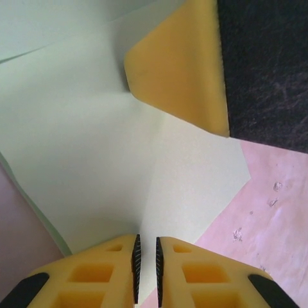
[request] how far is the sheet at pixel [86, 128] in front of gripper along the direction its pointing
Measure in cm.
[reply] Something like 0.9 cm.
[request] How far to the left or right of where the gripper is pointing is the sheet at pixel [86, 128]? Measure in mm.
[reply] Just about 20 mm to the left.
